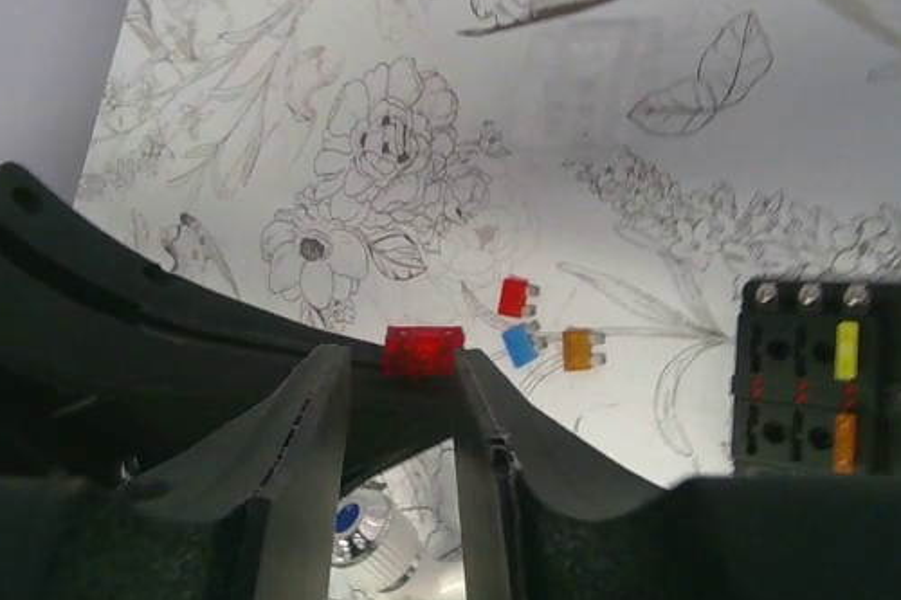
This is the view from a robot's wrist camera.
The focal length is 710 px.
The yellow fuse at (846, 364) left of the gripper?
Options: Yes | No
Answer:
No
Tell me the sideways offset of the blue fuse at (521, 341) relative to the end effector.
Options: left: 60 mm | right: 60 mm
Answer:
right: 60 mm
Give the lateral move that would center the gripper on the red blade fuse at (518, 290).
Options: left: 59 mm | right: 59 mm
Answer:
right: 59 mm
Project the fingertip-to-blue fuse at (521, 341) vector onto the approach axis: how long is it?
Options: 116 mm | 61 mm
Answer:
116 mm
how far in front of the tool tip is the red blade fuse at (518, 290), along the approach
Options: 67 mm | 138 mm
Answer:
138 mm
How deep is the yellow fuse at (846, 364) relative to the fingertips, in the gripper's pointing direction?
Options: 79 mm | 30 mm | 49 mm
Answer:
49 mm
